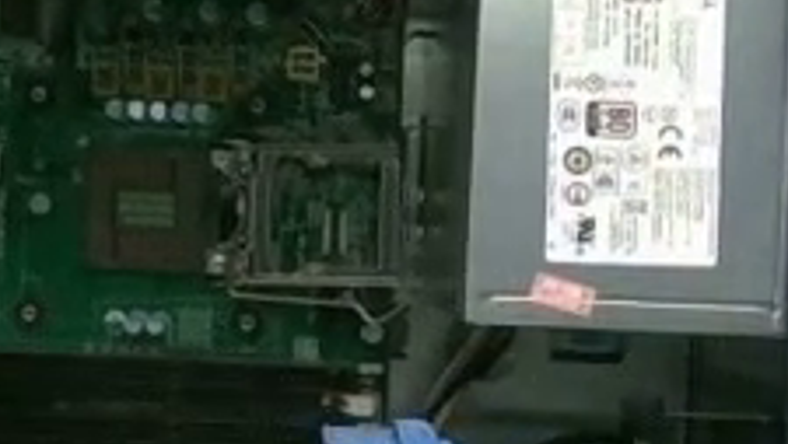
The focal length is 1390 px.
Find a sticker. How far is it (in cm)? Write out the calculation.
Pixel: (632, 145)
Edges: (552, 101), (720, 108)
Apparent span = sqrt((720 - 552)**2 + (108 - 101)**2) = 168 px
True span ~ 4.1 cm
Depth = focal length * true span / apparent span = 1390 * 4.1 / 168 = 33.9 cm
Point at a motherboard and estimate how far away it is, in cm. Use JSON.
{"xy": [43, 249], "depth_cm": 47.3}
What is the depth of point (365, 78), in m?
0.47
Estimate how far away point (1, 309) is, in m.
0.47
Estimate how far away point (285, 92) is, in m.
0.47
